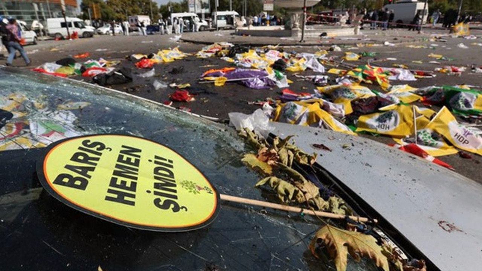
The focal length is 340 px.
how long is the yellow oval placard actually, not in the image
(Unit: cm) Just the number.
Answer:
42.4
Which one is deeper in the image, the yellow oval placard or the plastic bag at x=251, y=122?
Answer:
plastic bag
